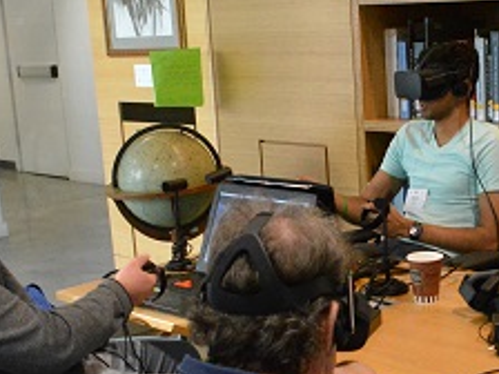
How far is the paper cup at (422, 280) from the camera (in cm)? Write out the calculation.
Endpoints: (425, 250), (425, 304)
Physical size ≈ 13.7 cm
Apparent size = 304 - 250 = 54 px
Focal length ≈ 1080 px
Depth = focal length * physical size / apparent size = 1080 * 13.7 / 54 = 274.0 cm
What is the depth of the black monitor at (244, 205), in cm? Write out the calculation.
Endpoints: (196, 259), (334, 197)
Physical size ≈ 39.2 cm
Apparent size = sqrt((334 - 196)^2 + (259 - 197)^2) = 151 px
Depth = focal length * physical size / apparent size = 1080 * 39.2 / 151 = 280.4 cm
